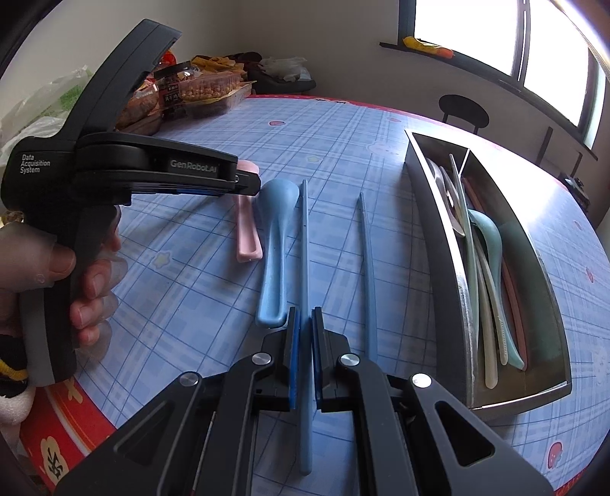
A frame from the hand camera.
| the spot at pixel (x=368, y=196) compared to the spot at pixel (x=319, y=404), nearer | The spot at pixel (x=319, y=404) |
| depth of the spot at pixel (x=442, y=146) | 22.8 cm |
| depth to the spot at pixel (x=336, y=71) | 91.3 cm |
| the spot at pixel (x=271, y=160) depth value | 25.2 cm |
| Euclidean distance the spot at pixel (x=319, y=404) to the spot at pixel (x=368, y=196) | 18.2 cm |
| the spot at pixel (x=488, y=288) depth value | 12.6 cm |
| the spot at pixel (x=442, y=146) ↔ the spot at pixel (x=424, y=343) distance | 23.6 cm |
